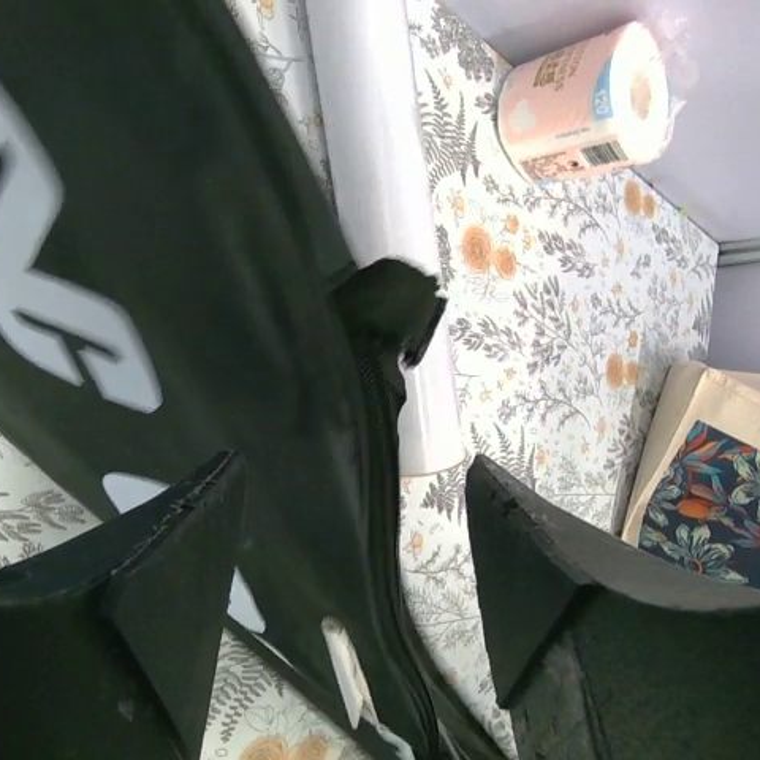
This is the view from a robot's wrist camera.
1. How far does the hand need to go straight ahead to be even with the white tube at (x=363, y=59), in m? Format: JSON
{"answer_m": 0.319}
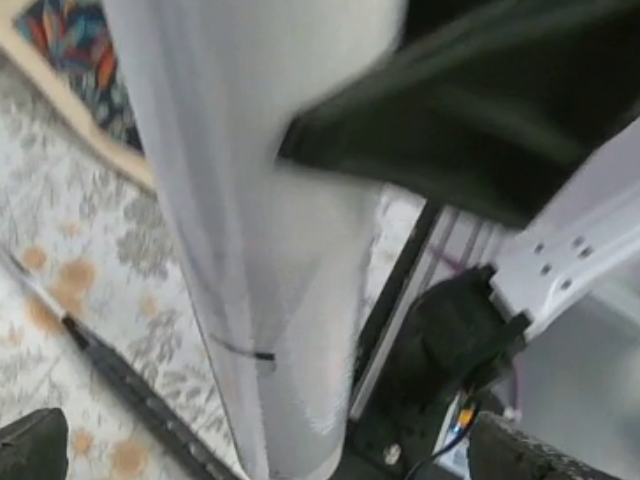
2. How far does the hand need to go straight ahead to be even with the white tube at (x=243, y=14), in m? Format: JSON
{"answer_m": 0.045}
